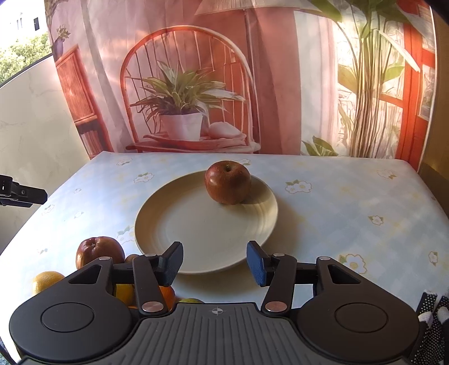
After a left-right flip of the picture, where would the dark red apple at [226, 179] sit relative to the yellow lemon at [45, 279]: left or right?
left
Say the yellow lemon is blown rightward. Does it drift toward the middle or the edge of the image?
the middle
